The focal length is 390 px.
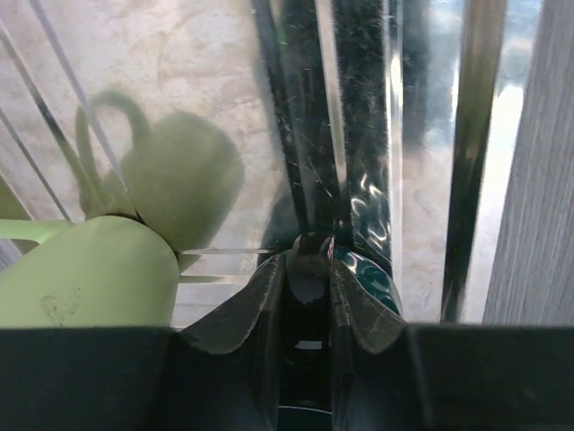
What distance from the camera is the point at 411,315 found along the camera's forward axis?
0.213 m

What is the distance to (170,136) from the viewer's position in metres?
0.171

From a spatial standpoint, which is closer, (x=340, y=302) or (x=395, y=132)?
(x=340, y=302)

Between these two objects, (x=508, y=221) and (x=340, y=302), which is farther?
(x=508, y=221)

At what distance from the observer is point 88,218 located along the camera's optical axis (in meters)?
0.211

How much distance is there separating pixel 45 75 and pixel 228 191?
0.288ft

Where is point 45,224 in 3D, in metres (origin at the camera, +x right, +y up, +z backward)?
(-0.115, -0.004, -0.191)

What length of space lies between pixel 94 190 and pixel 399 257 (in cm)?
15.5

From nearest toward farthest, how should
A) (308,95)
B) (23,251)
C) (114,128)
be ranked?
(308,95) < (114,128) < (23,251)

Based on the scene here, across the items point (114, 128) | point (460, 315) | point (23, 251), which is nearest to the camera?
point (114, 128)

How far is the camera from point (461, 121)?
141 millimetres

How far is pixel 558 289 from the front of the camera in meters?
0.184

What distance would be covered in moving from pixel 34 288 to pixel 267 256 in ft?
0.331

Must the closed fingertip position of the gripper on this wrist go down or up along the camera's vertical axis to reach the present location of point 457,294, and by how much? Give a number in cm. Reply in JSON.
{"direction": "down", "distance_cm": 2.2}

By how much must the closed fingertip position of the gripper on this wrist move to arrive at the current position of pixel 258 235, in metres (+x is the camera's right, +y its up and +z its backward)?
(-0.021, 0.009, -0.048)

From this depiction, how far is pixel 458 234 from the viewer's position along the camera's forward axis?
17.4 cm

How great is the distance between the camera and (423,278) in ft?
0.638

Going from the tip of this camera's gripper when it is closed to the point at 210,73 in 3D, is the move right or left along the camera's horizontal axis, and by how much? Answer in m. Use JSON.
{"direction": "left", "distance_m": 0.036}

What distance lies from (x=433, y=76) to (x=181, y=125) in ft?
0.336

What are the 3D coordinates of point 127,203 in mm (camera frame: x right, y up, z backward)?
(-80, 6, -200)

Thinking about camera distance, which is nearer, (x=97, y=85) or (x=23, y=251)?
(x=97, y=85)

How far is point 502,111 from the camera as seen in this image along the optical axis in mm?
132

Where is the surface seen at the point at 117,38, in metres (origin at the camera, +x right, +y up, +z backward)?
(-0.063, 0.067, -0.149)

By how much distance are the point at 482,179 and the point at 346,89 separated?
0.064m

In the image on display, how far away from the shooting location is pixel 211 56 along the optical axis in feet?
0.481

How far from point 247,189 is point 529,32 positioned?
0.404 ft

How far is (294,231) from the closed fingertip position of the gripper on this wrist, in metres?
0.043
